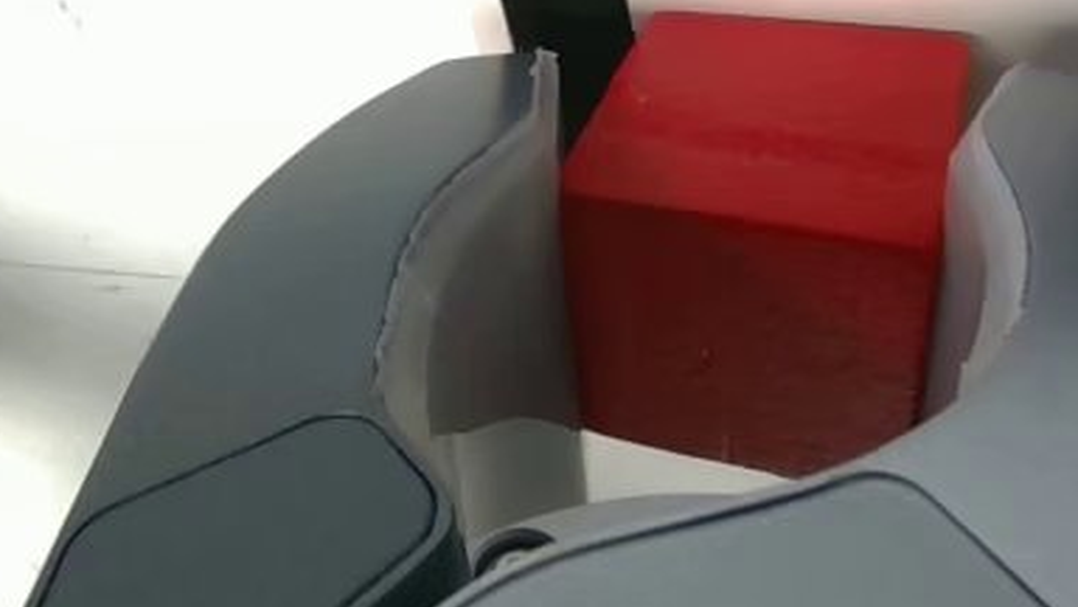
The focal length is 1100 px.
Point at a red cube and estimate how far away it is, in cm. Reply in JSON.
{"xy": [753, 178], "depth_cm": 11.5}
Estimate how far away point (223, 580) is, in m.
0.068
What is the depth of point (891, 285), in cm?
10.8
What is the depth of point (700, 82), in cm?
13.1
